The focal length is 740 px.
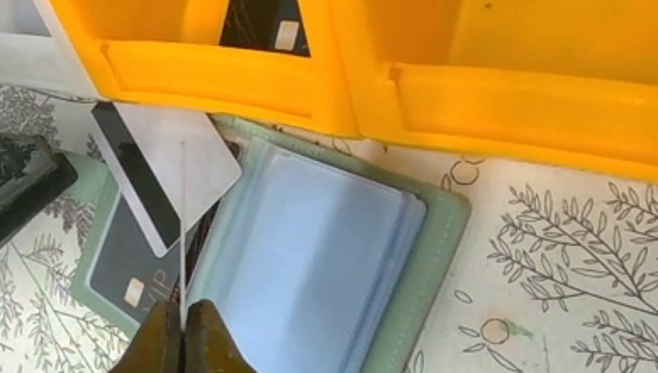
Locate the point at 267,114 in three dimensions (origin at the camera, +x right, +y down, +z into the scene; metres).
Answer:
(-0.022, -0.024, 0.252)

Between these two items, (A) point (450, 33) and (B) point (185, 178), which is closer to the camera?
(A) point (450, 33)

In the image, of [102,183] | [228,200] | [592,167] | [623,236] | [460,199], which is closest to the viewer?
[592,167]

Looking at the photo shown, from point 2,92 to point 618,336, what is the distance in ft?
1.034

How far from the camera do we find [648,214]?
227mm

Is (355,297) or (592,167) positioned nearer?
(592,167)

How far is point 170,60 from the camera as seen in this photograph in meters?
0.262

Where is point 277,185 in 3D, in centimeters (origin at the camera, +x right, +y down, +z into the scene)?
(-2.0, 0.0, 27.6)

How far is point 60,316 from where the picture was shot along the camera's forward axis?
33.5 centimetres

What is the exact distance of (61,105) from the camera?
1.160 feet

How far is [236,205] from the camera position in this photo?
11.14 inches

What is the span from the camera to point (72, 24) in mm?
269

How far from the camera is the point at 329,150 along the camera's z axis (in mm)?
277

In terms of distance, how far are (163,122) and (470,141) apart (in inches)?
5.73

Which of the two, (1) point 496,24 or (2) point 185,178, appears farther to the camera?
(2) point 185,178

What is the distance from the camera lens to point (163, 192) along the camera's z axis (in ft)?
0.992

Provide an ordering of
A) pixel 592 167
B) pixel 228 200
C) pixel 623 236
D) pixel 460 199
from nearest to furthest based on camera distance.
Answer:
pixel 592 167 < pixel 623 236 < pixel 460 199 < pixel 228 200

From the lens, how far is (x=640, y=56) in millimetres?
232

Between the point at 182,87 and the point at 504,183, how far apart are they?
116mm

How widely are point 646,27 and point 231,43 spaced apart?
14.6 centimetres

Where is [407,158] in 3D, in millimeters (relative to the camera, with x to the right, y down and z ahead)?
(25, -9, 264)

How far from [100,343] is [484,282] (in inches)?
6.88

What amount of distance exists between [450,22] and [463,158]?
1.73 inches
